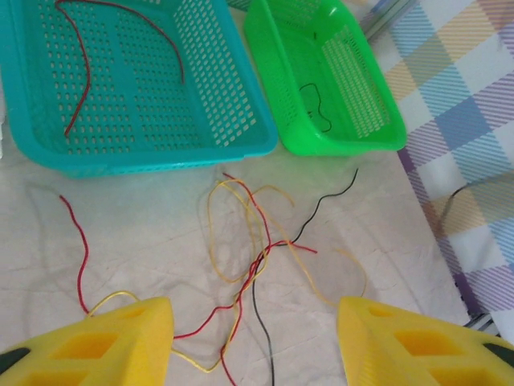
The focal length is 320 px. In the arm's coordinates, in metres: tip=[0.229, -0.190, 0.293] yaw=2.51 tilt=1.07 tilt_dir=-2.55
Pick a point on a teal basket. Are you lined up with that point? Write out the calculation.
Teal basket: pixel (143, 121)
Going straight down, the gripper lands at: (101, 353)
Error right in the picture ≈ -0.008 m, after correcting for the viewing angle (in raw pixels, the point is right of the landing spot)
Error up in the picture ≈ 0.272 m
Picture right, in the arm's axes = (cos(yaw), sin(yaw)) = (cos(2.51), sin(2.51)) = (-0.807, 0.590)
Picture up, in the arm's axes = (-sin(yaw), cos(yaw)) = (-0.590, -0.807)
Move = error right × picture right + error up × picture up = -0.008 × (-0.807, 0.590) + 0.272 × (-0.590, -0.807) = (-0.154, -0.224) m
Goal = tip + move = (0.229, -0.190) + (-0.154, -0.224) = (0.075, -0.414) m
Distance to move = √((-0.154)² + (-0.224)²) = 0.272 m
Lined up (within 0.02 m)? 0.272 ≥ 0.02, so no
